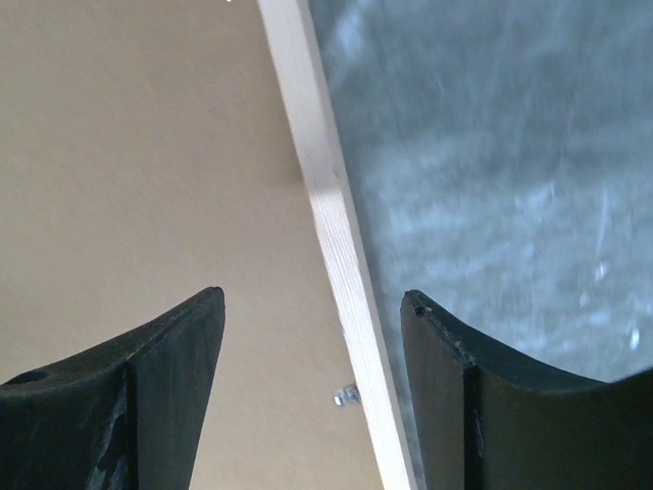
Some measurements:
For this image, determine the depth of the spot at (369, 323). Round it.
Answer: 0.21 metres
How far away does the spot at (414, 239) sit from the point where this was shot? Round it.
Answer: 0.20 metres
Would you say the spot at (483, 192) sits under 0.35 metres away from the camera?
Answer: Yes
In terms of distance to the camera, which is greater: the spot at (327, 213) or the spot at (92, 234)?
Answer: The spot at (92, 234)
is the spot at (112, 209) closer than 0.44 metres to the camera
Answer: Yes
